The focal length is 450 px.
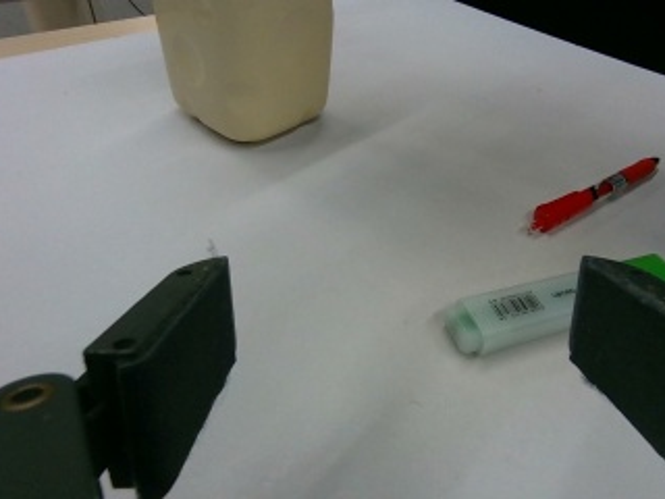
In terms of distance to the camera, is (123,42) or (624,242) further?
(123,42)

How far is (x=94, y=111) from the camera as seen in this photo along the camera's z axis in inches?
12.07

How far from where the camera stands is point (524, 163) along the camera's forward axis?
0.983ft

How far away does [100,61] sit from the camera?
362mm

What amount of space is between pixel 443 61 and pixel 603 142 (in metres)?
0.167

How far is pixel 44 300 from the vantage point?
7.62 inches

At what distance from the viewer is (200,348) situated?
8.4 cm

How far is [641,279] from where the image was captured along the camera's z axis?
0.079 m

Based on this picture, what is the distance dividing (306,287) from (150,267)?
0.234ft

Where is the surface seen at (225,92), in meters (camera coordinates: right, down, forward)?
(-0.059, -0.088, 0.258)

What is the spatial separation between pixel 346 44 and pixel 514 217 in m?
0.268

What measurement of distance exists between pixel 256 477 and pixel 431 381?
0.073 m

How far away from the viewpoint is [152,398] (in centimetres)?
6.8

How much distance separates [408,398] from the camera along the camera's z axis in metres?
0.171

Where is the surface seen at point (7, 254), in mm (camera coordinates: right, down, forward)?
(-143, 2, 210)

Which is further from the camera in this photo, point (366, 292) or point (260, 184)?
point (260, 184)

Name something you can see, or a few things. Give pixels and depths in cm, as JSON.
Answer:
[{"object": "beige cup", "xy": [244, 63], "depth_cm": 24.4}, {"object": "green highlighter", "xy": [539, 306], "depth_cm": 18.7}]

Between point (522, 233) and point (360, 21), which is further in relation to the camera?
point (360, 21)
